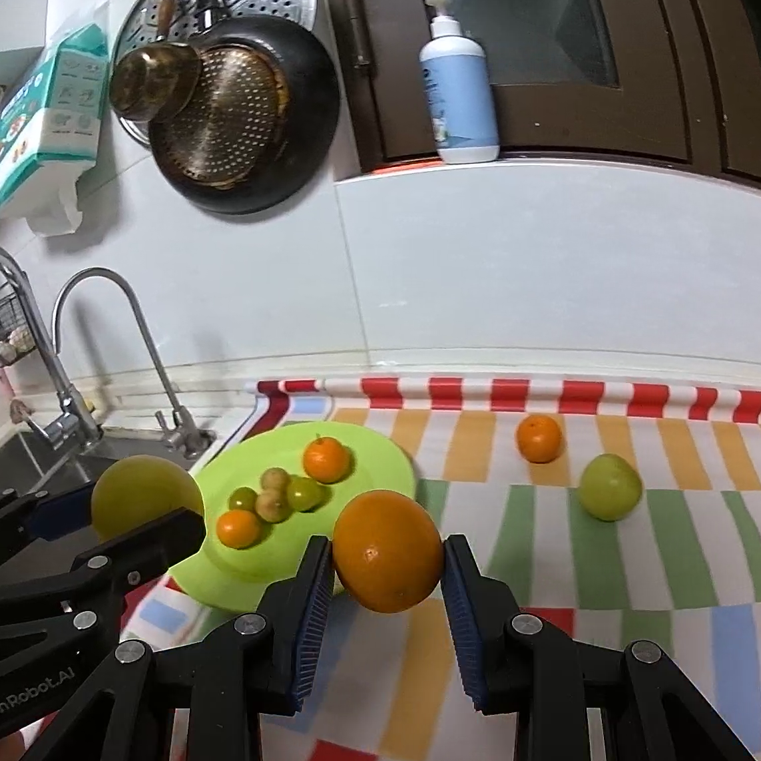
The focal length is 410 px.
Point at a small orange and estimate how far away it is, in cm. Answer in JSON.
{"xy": [538, 433], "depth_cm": 33.0}
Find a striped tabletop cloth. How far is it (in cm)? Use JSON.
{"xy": [386, 748], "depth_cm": 17.4}
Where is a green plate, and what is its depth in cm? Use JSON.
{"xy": [223, 577], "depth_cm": 27.5}
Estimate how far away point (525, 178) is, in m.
0.294
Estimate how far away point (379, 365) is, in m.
0.451
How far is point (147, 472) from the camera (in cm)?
13.7
